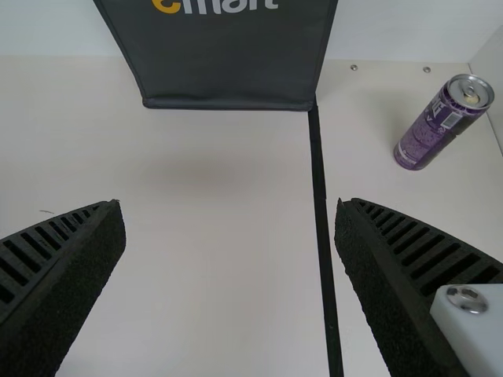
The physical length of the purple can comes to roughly 15.9 cm.
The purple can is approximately 5.5 cm in width.
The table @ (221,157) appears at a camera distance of 50.0 cm.
